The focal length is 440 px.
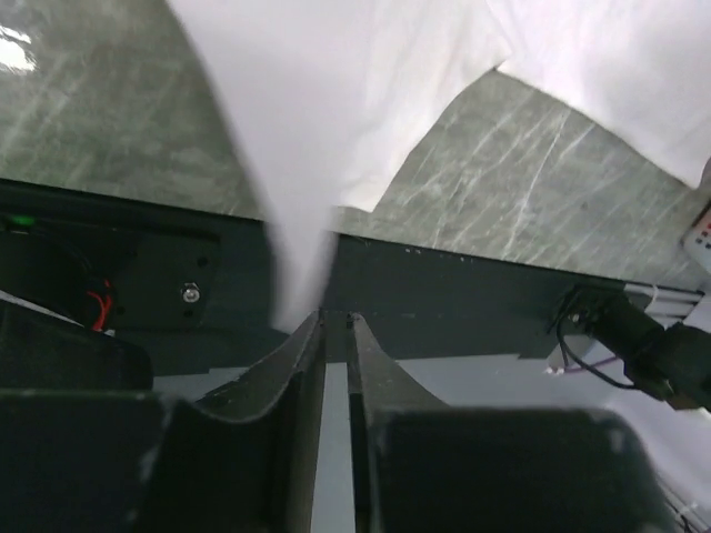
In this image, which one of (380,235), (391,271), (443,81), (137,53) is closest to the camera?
(137,53)

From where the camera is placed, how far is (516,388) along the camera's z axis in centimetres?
58.9

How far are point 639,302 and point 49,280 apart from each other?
0.672 meters

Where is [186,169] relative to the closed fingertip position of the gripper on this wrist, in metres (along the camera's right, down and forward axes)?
(-0.087, -0.073, 0.091)

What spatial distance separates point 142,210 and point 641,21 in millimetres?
375

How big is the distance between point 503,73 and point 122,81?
9.30 inches

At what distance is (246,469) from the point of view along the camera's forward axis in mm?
60

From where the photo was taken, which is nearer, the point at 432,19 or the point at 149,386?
the point at 149,386

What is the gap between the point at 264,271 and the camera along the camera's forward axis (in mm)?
299

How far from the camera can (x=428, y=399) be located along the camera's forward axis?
0.258ft

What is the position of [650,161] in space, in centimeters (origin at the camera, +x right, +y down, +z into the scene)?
(29.7, -10.8, 43.1)

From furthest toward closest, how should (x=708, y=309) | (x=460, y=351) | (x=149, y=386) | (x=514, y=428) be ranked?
(x=708, y=309) → (x=460, y=351) → (x=149, y=386) → (x=514, y=428)

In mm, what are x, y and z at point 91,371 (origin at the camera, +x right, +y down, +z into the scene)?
(-87, 34, 143)

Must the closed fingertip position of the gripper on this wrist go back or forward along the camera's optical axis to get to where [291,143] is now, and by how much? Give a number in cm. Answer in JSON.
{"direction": "forward", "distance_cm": 11.0}

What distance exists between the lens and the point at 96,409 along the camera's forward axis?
33 millimetres

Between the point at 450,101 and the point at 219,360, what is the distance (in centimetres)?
24.7

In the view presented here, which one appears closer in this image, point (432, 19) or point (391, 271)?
point (432, 19)

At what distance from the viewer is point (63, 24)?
184mm

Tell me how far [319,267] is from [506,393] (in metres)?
0.388

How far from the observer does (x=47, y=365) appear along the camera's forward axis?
0.434 feet

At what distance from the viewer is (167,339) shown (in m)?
0.294

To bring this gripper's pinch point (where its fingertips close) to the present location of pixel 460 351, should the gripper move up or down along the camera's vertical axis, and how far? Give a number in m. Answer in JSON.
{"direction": "down", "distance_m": 0.071}

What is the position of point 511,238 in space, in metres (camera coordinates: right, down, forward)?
(0.146, -0.029, 0.402)

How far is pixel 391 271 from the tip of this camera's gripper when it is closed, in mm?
209

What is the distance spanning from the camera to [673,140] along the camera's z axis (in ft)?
1.404

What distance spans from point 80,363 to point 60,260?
9.1 centimetres

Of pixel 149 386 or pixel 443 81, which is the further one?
pixel 443 81
